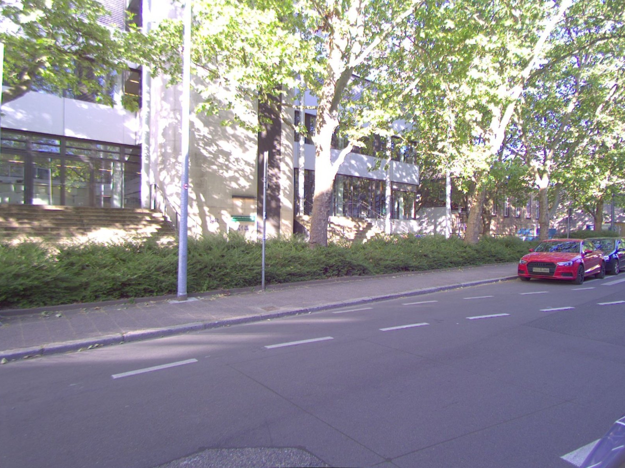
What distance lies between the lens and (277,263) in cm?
1012

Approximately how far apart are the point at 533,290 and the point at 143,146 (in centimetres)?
1506

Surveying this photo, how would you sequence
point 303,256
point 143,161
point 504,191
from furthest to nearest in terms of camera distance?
point 504,191
point 143,161
point 303,256

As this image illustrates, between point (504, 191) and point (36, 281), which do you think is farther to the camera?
point (504, 191)

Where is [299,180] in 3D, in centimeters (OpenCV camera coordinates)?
(-73, -284, 2136)

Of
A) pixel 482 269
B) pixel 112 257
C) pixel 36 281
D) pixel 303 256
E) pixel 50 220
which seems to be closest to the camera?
pixel 36 281

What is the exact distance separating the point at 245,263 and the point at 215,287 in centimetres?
105

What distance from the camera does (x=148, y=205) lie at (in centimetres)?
1641

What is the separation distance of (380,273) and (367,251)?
1.23 metres

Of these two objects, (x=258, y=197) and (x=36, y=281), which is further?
(x=258, y=197)

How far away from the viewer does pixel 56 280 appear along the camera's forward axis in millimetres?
7037

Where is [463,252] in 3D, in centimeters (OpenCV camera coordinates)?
(612, 71, 1567)

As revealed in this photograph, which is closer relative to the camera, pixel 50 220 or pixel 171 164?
pixel 50 220

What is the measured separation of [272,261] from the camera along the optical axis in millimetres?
9973

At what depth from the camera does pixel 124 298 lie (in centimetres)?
752

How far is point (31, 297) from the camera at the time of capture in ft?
22.3

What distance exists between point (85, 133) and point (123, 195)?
336 centimetres

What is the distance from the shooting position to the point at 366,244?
14020mm

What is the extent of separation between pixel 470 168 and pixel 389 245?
4378 millimetres

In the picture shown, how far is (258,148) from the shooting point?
18.6m

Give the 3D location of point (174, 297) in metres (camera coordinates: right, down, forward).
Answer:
(-2.84, 1.26, 8.04)

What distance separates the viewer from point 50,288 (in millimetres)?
6860

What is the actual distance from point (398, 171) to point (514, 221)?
93.5ft
